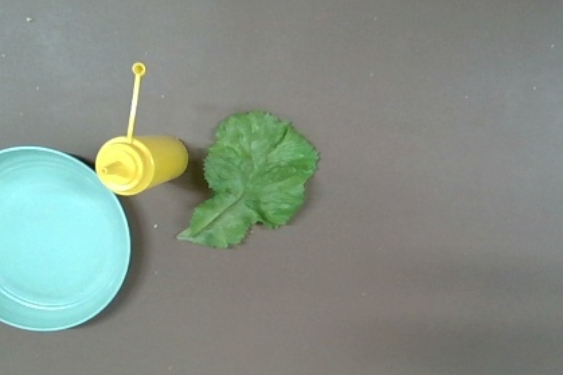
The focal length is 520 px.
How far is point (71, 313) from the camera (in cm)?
55.9
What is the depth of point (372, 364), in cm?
58.8
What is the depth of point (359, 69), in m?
0.54
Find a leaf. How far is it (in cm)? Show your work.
Pixel: (255, 178)
Opposite edges: (233, 246), (276, 117)
Apparent size = √((276 − 233)² + (246 − 117)²) = 136 px
Physical size ≈ 14.4 cm
Distance = focal length × physical size ÷ apparent size = 520 × 14.4 ÷ 136 = 55.1 cm
